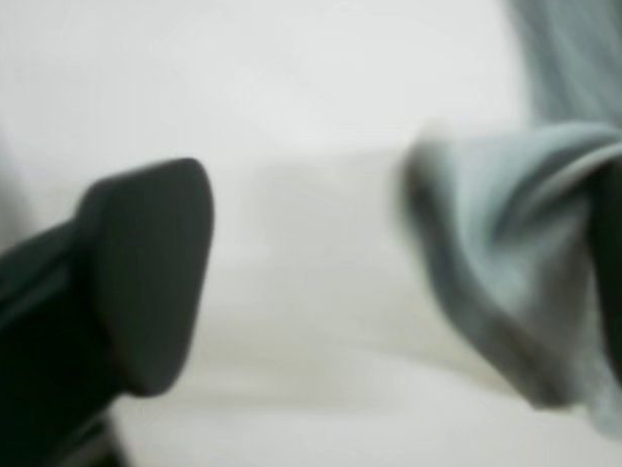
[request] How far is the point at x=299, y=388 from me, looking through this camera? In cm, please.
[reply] It's about 24.7 cm away.
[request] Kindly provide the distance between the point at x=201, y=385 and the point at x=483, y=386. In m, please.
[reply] Approximately 0.135 m.
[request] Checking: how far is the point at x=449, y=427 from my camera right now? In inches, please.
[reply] Looks like 8.4 in.
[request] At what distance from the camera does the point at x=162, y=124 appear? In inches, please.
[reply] Approximately 9.9 in.
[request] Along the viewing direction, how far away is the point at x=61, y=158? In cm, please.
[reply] It's roughly 28.3 cm from the lens.
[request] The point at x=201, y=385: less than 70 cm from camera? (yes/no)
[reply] Yes.
